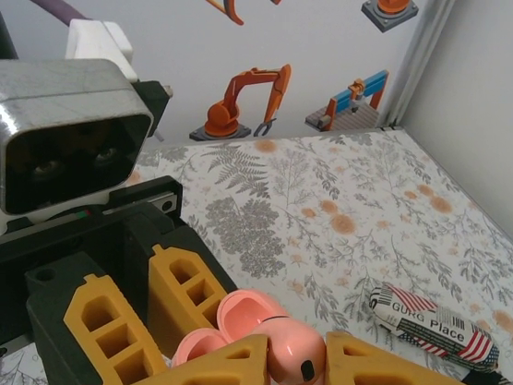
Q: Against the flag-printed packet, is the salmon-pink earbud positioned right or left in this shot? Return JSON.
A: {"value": "left"}
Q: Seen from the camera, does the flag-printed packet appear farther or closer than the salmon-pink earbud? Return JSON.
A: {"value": "farther"}
